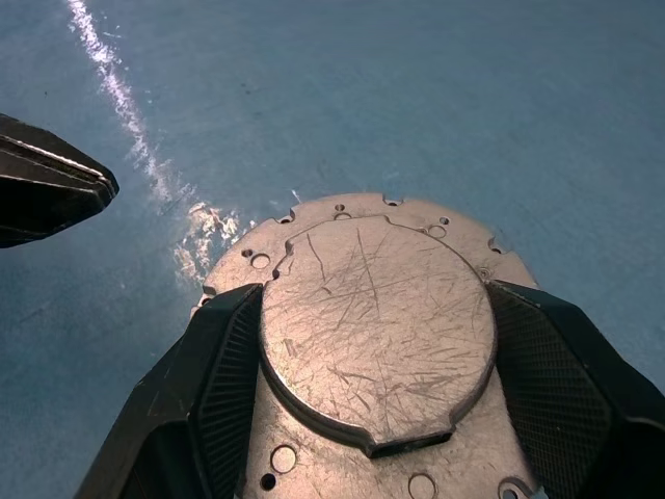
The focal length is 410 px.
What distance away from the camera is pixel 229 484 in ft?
0.238

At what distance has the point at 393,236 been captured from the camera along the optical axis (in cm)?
11.1

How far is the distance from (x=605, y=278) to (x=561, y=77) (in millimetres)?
143

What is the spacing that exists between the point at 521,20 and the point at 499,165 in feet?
0.483

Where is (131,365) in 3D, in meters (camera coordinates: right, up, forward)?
(-0.068, -0.040, 0.142)

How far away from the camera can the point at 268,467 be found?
8.0 centimetres

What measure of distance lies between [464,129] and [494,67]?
0.210ft

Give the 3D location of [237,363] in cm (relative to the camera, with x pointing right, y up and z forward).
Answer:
(-1.8, -2.3, 8.1)

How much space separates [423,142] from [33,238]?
17.0 centimetres

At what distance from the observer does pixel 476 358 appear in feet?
0.288

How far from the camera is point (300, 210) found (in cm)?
12.6

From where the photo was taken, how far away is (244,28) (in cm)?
25.9

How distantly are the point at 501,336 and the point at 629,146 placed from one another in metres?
0.180

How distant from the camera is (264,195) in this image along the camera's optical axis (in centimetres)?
18.4

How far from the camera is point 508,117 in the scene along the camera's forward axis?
220 mm

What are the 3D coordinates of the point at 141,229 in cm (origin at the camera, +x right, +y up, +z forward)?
(-7.8, 0.8, 17.2)

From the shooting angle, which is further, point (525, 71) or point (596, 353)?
point (525, 71)

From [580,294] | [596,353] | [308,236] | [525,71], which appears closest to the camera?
[596,353]

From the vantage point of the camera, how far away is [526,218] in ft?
0.590

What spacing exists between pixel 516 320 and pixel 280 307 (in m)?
0.053

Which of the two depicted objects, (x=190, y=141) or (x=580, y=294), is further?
(x=190, y=141)

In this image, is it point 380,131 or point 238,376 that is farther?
point 380,131

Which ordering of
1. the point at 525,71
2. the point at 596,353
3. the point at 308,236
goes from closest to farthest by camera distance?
1. the point at 596,353
2. the point at 308,236
3. the point at 525,71
